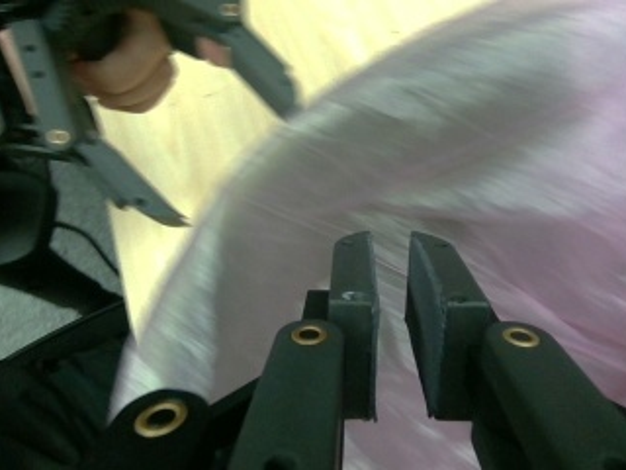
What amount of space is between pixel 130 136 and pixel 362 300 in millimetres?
375

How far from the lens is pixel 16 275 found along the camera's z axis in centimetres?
49.3

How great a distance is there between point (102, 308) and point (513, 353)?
0.657m

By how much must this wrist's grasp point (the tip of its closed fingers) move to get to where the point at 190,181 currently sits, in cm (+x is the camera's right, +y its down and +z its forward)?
(-11.9, -5.1, 25.3)

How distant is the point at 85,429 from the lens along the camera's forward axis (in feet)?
1.280

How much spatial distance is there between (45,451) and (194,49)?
1.157 feet

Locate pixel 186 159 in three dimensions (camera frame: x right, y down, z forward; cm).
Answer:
(-10.7, -6.4, 37.2)

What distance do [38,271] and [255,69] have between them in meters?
0.455

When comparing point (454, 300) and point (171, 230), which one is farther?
point (171, 230)

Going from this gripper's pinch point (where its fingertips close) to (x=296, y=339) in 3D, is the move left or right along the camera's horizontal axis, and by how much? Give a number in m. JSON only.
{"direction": "left", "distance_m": 0.021}

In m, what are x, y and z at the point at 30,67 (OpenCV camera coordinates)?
(-0.098, -0.058, 0.156)

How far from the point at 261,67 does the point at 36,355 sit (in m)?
0.502

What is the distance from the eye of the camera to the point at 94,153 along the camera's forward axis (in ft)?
0.501

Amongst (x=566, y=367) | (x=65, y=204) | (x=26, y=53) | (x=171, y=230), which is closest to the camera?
(x=566, y=367)

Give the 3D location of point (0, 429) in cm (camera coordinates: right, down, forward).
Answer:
(-25.9, 16.2, 37.5)

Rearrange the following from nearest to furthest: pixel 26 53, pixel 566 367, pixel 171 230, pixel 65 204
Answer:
pixel 566 367
pixel 26 53
pixel 171 230
pixel 65 204

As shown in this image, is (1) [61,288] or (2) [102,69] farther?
(1) [61,288]

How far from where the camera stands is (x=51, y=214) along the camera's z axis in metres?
0.402

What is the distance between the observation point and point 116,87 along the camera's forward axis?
0.686 ft

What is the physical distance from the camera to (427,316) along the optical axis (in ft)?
0.273

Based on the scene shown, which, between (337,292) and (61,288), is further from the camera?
(61,288)

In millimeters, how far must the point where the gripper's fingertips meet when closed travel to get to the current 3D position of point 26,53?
144

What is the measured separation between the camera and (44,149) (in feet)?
0.519

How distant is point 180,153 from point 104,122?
8.9 cm

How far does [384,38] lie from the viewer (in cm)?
36.6

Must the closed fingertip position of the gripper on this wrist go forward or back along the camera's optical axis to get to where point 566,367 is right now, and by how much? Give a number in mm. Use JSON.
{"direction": "back", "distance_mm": 53}

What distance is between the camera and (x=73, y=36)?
17.5 centimetres
